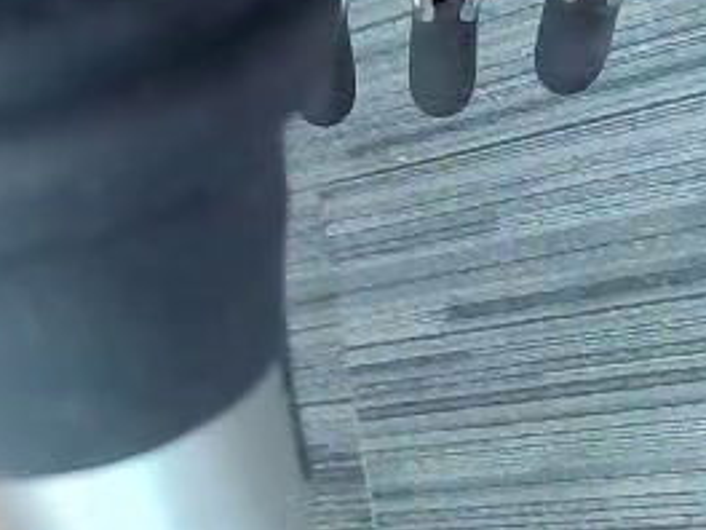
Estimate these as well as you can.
Q: between point (338, 480) and point (132, 373) which is further from camera
Tell me briefly.
A: The farther one is point (338, 480).
Q: Could you estimate how far point (367, 121) is from the camera (centimetres)? Tell me briefly.
A: I'd estimate 65.7 centimetres.
Q: From this vantage point, how far off is point (429, 295) (centimetres)? Tell me briefly.
A: The camera is 63.6 centimetres from point (429, 295).
Q: Say the depth of point (552, 327). Give it in centimetres. Tell me briefly.
A: About 60.2 centimetres from the camera.
Q: Tell me the distance from the camera to point (595, 410). Give it in centimetres. Tell me briefly.
A: That's 59.1 centimetres.
Q: Estimate the distance from the camera to point (680, 453). Give it in centimetres. Tell me briefly.
A: Close to 57.0 centimetres.
